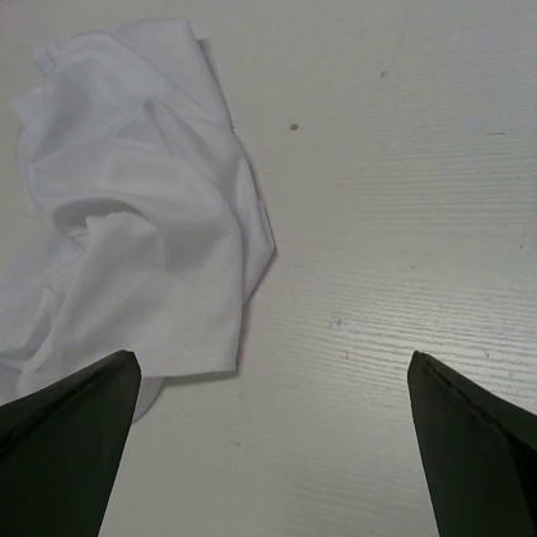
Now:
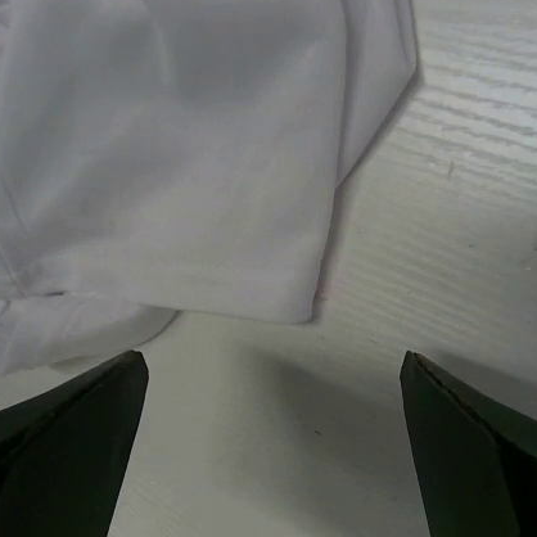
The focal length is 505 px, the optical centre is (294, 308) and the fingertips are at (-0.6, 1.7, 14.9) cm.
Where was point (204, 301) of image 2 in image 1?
[176, 369]
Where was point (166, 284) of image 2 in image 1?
[155, 364]
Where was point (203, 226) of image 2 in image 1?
[176, 330]
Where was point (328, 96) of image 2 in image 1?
[235, 262]
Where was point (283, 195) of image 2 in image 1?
[216, 309]
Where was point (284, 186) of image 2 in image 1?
[217, 305]
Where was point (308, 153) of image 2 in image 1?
[228, 288]
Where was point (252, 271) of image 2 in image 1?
[203, 351]
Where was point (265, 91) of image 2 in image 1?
[205, 261]
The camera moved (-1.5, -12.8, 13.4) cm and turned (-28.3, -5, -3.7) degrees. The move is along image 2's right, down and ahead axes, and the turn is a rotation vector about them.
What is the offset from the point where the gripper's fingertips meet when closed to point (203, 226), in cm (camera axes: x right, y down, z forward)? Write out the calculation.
Match in image 1: (176, 330)
Lens distortion: small
Without the rotation = (176, 330) rotated by (28.3, 5, 3.7) degrees = (219, 58)
Parallax in y = 58 − 226 = -168 px
Pixels from centre = 58 − 308 = -250 px
Depth = (focal length × move down − pixels from centre × move ahead) ÷ parallax = (505 × (-12.8) − (-250) × 13.4) ÷ (-168) = (-6464 − (-3350)) ÷ (-168) = -3114 ÷ (-168) = 18.5 cm
Right of the camera = (x − centre x) × depth ÷ focal length = (203 − 294) × 18.5 ÷ 505 = -3.3 cm
Down from the camera = (y − centre y) × depth ÷ focal length = (226 − 308) × 18.5 ÷ 505 = -3.0 cm
Offset = (right, down, depth) − fingertips = (-3.3, -3.0, 18.5) − (-0.6, 1.7, 14.9) = (-2.7, -4.7, 3.6) cm
Would the fingertips close on that exact spot? no
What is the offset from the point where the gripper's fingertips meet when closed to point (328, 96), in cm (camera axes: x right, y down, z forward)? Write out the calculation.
Match in image 1: (235, 262)
Lens distortion: small
Without the rotation = (235, 262) rotated by (28.3, 5, 3.7) degrees = (286, -28)
Parallax in y = -28 − 96 = -124 px
Pixels from centre = -28 − 308 = -336 px
Depth = (focal length × move down − pixels from centre × move ahead) ÷ parallax = (505 × (-12.8) − (-336) × 13.4) ÷ (-124) = (-6464 − (-4502.4)) ÷ (-124) = -1961.6 ÷ (-124) = 15.8 cm
Right of the camera = (x − centre x) × depth ÷ focal length = (328 − 294) × 15.8 ÷ 505 = 1.1 cm
Down from the camera = (y − centre y) × depth ÷ focal length = (96 − 308) × 15.8 ÷ 505 = -6.6 cm
Offset = (right, down, depth) − fingertips = (1.1, -6.6, 15.8) − (-0.6, 1.7, 14.9) = (1.7, -8.3, 0.9) cm
Would the fingertips close on that exact spot? no
